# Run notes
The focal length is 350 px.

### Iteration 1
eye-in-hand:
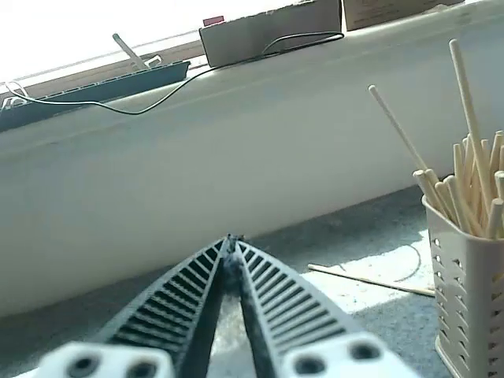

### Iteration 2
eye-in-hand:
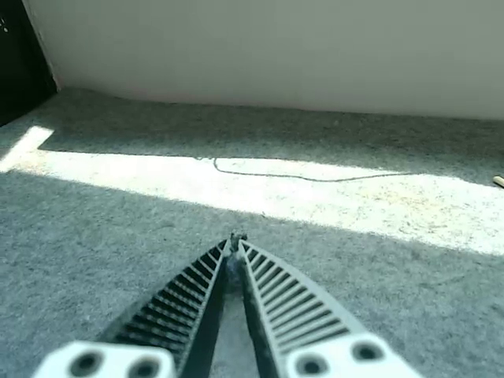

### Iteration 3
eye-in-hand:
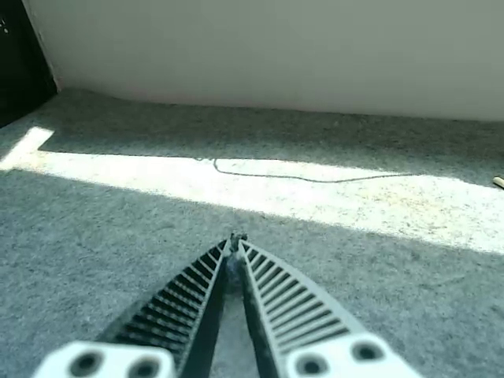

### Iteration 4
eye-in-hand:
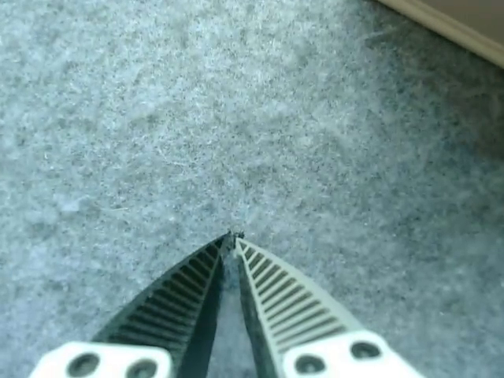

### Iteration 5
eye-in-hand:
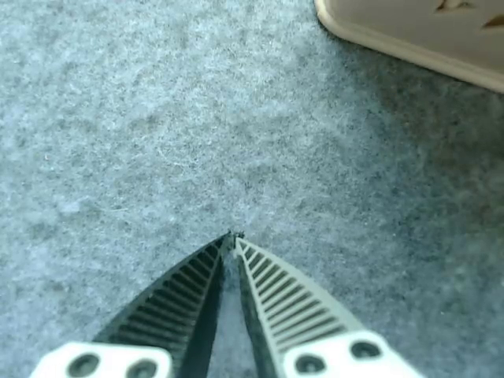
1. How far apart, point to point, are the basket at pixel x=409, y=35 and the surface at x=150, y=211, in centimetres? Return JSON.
{"result_cm": 11.9}
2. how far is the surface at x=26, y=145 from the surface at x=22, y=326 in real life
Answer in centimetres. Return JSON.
{"result_cm": 7.3}
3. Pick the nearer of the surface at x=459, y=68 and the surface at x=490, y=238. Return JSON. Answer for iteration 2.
{"result": "surface at x=490, y=238"}
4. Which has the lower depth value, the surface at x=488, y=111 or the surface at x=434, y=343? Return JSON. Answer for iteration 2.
{"result": "surface at x=434, y=343"}
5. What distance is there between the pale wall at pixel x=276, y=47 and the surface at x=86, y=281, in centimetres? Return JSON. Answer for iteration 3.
{"result_cm": 32.3}
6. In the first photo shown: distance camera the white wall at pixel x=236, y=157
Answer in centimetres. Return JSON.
{"result_cm": 53.0}
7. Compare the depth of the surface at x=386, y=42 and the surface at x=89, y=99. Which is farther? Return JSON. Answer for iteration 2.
{"result": "surface at x=89, y=99"}
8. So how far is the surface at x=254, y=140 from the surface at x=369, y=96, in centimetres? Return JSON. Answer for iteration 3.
{"result_cm": 15.4}
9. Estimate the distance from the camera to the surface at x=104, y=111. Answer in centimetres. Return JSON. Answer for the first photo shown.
{"result_cm": 44.6}
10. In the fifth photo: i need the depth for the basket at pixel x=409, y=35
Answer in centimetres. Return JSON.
{"result_cm": 13.2}
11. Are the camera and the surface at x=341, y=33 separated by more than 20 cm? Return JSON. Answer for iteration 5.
{"result": false}
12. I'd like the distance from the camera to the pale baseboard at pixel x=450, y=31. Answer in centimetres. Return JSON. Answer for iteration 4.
{"result_cm": 13.9}
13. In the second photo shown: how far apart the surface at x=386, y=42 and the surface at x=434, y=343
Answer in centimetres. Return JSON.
{"result_cm": 31.1}
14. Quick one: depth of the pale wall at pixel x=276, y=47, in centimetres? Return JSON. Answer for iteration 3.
{"result_cm": 42.5}
